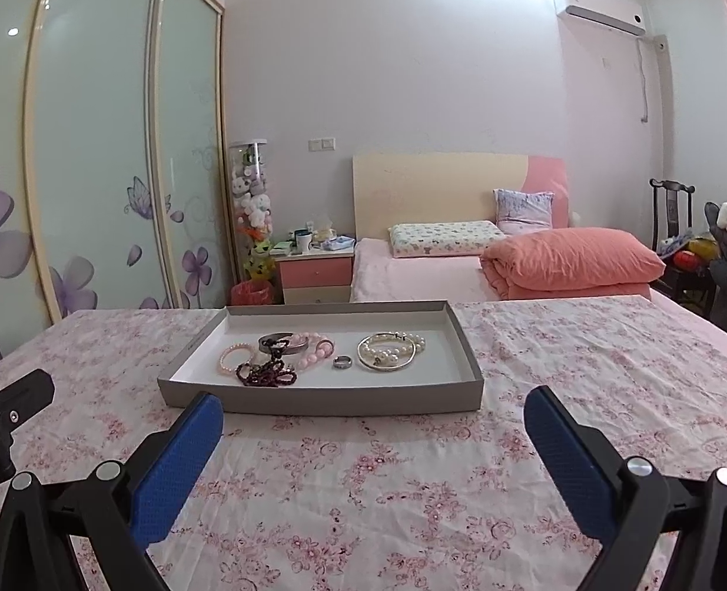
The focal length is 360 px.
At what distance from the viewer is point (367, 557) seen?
186mm

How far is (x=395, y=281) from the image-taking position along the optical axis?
1.609m

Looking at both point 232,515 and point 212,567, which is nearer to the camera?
point 212,567

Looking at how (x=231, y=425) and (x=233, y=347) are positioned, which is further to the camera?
(x=233, y=347)

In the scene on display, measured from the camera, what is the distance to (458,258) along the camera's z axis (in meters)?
1.876

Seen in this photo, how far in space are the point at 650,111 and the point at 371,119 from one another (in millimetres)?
2377

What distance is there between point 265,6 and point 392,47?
97.7 centimetres

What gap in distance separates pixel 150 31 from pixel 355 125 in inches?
56.14

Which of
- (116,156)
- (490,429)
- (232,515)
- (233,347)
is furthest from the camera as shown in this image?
(116,156)

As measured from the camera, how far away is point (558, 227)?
7.285 feet

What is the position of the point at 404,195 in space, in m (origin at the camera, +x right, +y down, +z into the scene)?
(0.260, -0.642, 2.271)

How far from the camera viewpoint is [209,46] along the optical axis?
1823mm

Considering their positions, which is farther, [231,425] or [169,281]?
[169,281]

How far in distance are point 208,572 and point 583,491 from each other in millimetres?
226

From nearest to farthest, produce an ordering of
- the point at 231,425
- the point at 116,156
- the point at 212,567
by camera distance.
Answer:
1. the point at 212,567
2. the point at 231,425
3. the point at 116,156

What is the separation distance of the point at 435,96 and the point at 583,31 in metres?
1.430

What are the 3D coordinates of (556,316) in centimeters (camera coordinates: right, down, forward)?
(29.5, 3.4, 50.2)

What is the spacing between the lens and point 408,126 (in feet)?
7.192

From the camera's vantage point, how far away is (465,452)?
0.272 meters

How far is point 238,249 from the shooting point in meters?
2.398

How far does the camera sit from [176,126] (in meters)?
1.616

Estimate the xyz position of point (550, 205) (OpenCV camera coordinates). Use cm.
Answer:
(124.9, -59.9, 215.9)

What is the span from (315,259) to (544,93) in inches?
77.94
